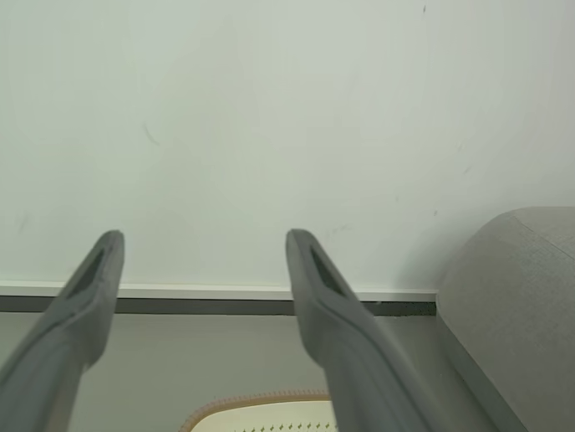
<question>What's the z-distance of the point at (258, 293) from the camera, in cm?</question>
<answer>78.6 cm or so.</answer>
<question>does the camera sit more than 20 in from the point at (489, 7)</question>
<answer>Yes</answer>
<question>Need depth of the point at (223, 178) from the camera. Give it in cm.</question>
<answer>66.5 cm or so.</answer>
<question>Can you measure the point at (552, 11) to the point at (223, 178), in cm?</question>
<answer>They're about 56.5 cm apart.</answer>
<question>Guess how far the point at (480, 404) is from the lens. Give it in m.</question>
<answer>It's roughly 0.712 m from the lens.</answer>
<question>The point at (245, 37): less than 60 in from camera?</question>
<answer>Yes</answer>
